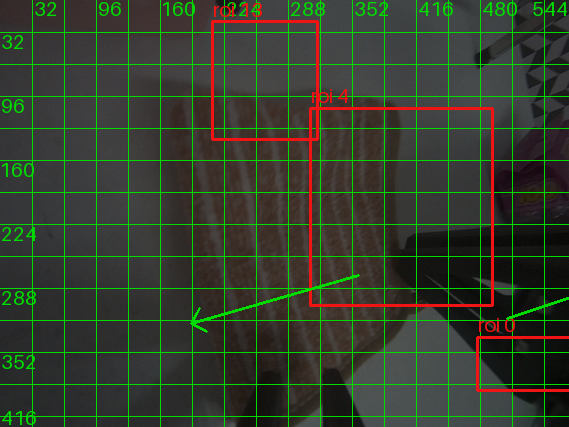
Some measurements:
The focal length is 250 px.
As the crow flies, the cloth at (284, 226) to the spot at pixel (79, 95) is 0.093 m.
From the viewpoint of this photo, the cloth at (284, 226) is 0.114 m away.
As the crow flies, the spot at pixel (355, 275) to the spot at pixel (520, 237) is 0.075 m.
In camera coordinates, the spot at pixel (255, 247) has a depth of 0.105 m.
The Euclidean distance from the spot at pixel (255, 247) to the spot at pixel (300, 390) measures 0.066 m.
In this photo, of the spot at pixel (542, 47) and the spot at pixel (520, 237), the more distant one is the spot at pixel (542, 47).
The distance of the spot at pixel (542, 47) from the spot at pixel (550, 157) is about 0.333 m.
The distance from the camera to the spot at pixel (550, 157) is 0.275 m.
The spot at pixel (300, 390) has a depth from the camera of 0.113 m.
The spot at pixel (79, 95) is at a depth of 0.091 m.
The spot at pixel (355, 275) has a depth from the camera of 0.140 m.
